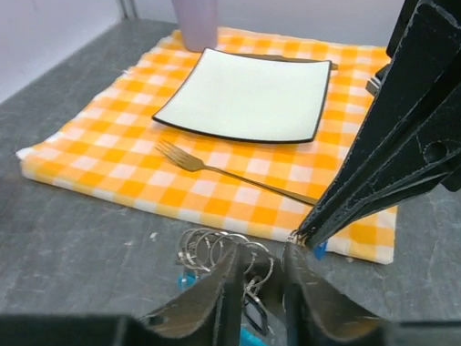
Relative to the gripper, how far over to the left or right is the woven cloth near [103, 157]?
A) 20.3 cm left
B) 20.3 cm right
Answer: A) 20.3 cm left
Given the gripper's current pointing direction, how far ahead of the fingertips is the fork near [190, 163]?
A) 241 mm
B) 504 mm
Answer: A) 241 mm
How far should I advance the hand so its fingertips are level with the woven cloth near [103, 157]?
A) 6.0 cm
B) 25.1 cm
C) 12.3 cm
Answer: B) 25.1 cm
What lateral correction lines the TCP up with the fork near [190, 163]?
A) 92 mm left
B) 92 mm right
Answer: A) 92 mm left
